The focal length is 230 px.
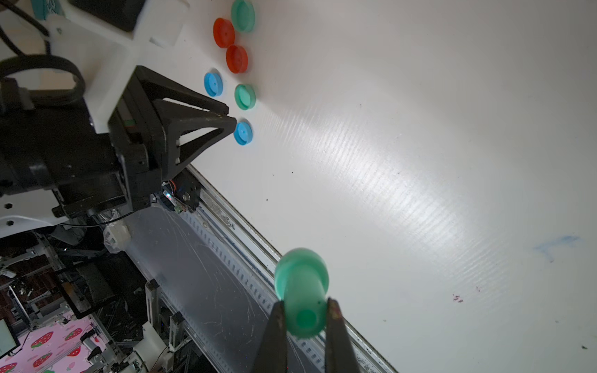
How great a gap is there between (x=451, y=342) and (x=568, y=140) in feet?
0.63

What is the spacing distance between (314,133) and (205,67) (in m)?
0.16

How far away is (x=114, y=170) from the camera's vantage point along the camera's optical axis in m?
0.18

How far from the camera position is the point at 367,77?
0.604 ft

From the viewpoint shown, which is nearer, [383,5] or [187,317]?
[383,5]

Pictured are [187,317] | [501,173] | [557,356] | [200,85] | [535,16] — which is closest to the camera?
[535,16]

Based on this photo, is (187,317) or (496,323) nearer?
(496,323)

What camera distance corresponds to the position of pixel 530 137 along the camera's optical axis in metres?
0.14

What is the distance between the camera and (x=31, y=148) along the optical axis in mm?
153

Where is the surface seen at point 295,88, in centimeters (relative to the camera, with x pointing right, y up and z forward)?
(-0.2, 8.7, 22.3)

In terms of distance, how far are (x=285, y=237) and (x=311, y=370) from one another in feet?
0.76

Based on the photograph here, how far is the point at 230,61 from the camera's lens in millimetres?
251

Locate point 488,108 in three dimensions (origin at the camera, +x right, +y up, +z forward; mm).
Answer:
(126, 48, 150)

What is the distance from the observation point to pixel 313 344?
35.2 centimetres

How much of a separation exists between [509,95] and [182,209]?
17.38 inches

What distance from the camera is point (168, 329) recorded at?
77.6 cm

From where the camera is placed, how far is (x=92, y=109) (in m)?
0.15

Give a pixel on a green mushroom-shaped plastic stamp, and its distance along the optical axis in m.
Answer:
(302, 286), 0.105 m
